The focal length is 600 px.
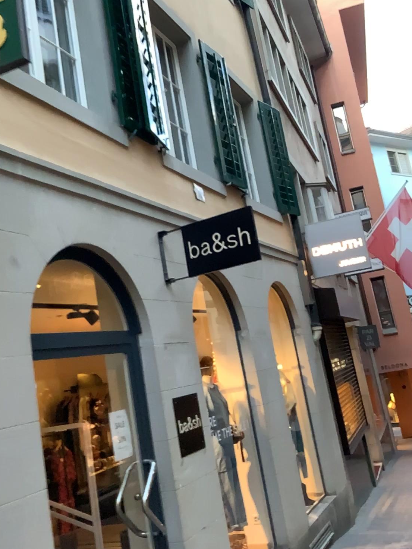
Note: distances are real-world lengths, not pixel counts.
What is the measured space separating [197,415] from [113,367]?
726mm

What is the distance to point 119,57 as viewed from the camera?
4.65 metres

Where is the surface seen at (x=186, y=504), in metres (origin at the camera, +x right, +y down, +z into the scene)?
(-0.13, 1.56, 4.13)

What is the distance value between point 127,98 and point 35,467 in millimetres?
2877

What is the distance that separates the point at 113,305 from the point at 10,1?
2.31 metres

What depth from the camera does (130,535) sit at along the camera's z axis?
4273 mm

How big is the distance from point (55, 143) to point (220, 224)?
1495 mm

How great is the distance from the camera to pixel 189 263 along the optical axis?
4.50 m

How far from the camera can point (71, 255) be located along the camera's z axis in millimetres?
3691

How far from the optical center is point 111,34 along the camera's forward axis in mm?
4662

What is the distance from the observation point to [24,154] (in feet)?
10.7

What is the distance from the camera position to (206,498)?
13.9 ft

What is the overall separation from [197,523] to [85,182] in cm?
240

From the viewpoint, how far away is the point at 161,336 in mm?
4305

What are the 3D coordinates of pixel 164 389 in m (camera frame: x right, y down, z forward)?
(-0.29, 0.81, 4.24)

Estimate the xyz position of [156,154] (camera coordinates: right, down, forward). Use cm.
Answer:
(-41, -97, 483)

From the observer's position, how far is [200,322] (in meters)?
4.96
